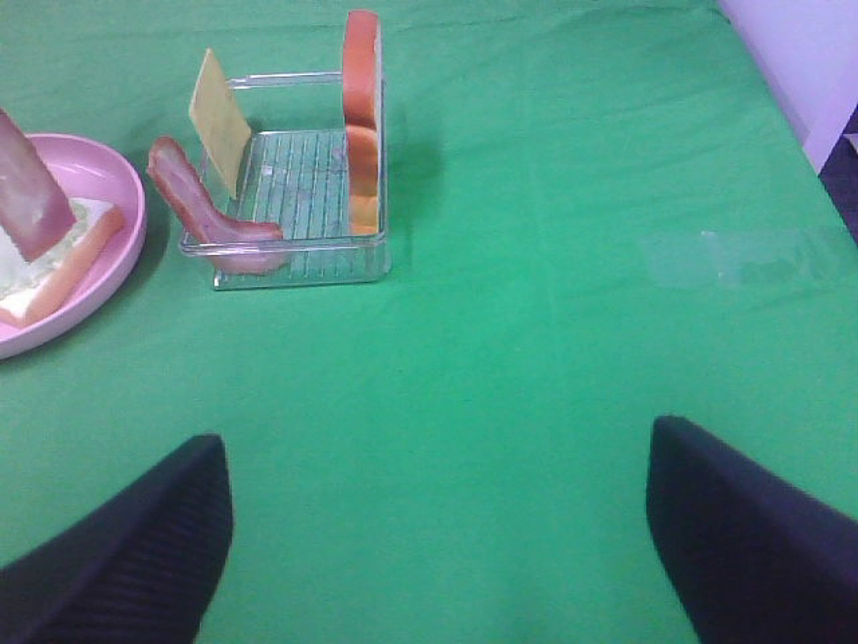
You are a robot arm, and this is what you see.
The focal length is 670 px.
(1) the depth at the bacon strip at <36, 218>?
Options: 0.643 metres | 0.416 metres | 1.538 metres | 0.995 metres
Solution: 0.416 metres
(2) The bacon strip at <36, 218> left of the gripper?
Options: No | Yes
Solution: Yes
